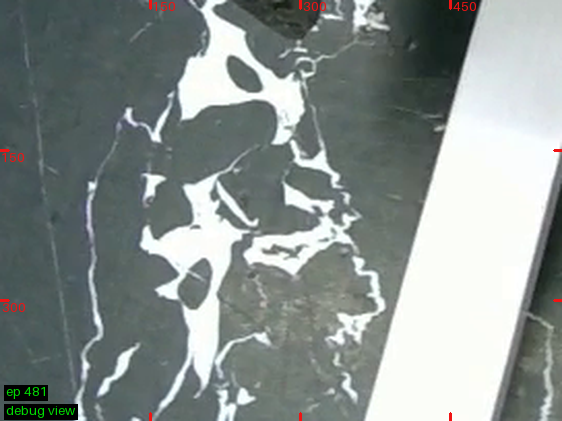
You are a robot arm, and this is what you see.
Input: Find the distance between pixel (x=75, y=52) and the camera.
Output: 20.1 centimeters.
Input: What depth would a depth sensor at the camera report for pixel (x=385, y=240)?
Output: 17.3 centimeters.
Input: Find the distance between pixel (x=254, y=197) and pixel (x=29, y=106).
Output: 5.5 centimeters.
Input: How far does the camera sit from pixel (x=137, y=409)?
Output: 18.9 centimeters.
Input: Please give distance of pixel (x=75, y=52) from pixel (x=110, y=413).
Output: 7.4 centimeters.
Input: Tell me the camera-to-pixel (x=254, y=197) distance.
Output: 18.4 centimeters.
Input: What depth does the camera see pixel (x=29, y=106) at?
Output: 20.3 centimeters.
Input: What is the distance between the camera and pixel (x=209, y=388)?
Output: 18.3 centimeters.
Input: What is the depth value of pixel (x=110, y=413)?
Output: 19.0 centimeters.
